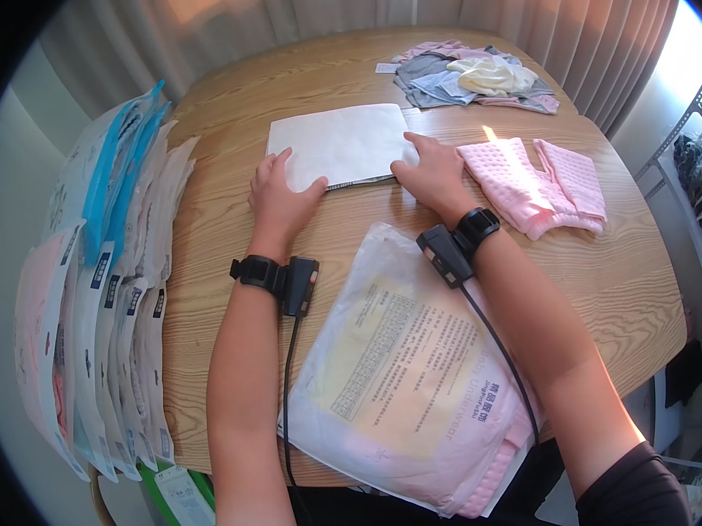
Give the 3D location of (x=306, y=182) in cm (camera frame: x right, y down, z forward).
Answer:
(-6.9, -12.1, 39.1)

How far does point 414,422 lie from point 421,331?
0.099 m

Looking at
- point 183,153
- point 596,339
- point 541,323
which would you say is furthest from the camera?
point 183,153

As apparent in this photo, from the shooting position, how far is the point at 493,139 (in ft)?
1.281

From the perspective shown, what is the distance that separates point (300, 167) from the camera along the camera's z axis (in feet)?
1.351

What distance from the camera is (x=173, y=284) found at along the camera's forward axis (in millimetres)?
380

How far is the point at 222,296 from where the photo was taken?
35.6 centimetres

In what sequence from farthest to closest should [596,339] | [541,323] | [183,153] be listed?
[183,153] → [596,339] → [541,323]

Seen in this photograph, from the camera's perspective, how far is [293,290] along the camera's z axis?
302mm

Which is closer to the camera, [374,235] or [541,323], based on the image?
[541,323]

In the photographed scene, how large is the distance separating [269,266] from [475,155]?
329 mm

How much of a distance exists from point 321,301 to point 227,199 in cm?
25.9

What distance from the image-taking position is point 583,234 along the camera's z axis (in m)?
0.302

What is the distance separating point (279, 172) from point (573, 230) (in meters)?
0.449

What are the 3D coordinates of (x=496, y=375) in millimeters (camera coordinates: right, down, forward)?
(155, 121, 242)

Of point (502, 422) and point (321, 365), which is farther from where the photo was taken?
point (321, 365)

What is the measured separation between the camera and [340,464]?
0.233 metres

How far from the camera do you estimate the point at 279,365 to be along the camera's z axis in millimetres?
301

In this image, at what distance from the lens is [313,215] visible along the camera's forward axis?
1.248 ft

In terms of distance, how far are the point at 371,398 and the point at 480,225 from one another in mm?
217

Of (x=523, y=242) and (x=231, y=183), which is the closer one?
(x=523, y=242)

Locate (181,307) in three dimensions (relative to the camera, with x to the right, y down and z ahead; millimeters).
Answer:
(-269, 67, 362)

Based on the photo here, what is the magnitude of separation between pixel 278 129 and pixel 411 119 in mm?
250
